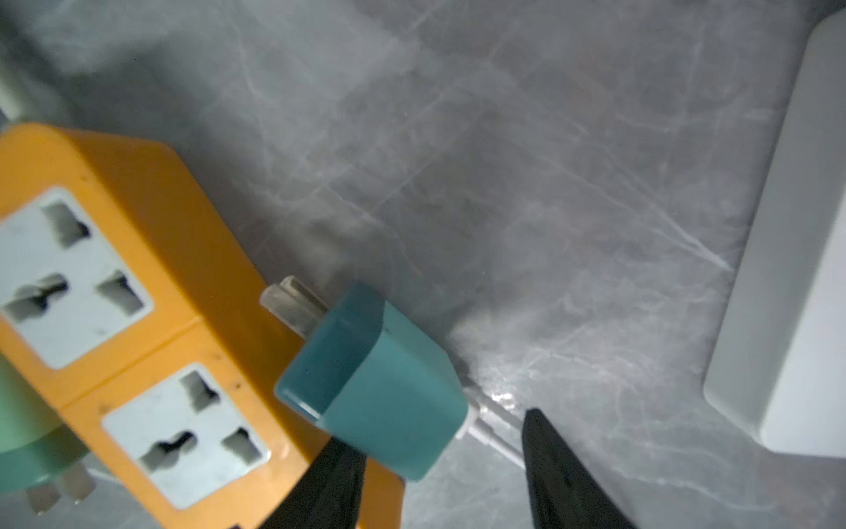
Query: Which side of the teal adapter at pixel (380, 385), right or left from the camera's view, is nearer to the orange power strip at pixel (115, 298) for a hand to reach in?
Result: Left
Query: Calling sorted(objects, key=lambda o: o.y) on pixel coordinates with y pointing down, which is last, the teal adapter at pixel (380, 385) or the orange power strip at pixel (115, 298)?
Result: The teal adapter
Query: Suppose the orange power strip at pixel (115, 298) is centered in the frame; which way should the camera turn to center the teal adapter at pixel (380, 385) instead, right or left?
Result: Right
